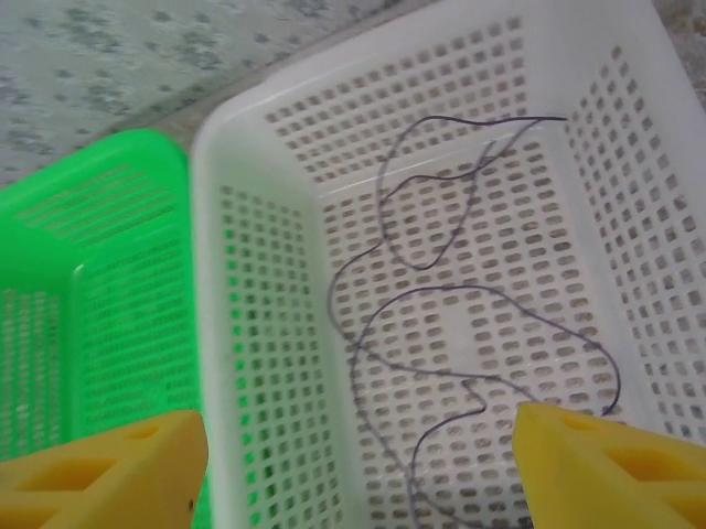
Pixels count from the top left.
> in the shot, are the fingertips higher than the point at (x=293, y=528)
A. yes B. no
A
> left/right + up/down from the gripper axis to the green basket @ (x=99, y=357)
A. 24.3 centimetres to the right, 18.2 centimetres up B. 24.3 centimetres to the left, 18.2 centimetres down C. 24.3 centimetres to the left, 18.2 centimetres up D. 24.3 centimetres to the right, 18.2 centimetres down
B
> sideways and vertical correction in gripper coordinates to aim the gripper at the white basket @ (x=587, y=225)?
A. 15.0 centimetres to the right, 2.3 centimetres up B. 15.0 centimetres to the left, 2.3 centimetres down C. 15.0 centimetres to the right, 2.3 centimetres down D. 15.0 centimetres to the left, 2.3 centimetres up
C
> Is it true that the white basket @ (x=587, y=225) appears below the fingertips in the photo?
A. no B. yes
A
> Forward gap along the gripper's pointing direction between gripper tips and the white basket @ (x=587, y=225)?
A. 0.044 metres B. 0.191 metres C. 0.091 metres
B
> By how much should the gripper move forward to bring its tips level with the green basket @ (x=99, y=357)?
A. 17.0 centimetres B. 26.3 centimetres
B
